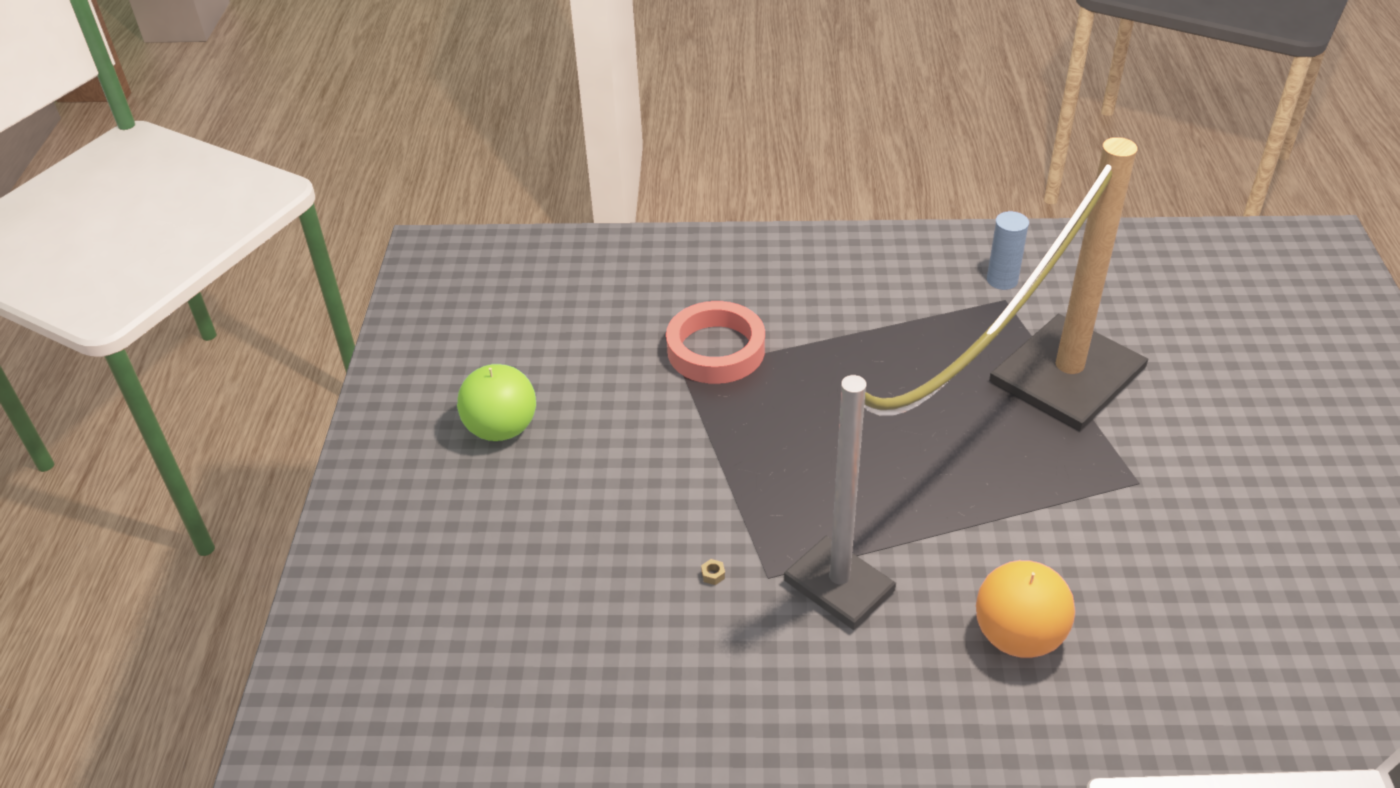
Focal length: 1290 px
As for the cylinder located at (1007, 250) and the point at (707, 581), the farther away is the cylinder located at (1007, 250).
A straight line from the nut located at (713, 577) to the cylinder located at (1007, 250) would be 512 mm long.
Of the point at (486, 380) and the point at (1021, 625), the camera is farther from the point at (486, 380).
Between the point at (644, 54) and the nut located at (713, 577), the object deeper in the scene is the point at (644, 54).
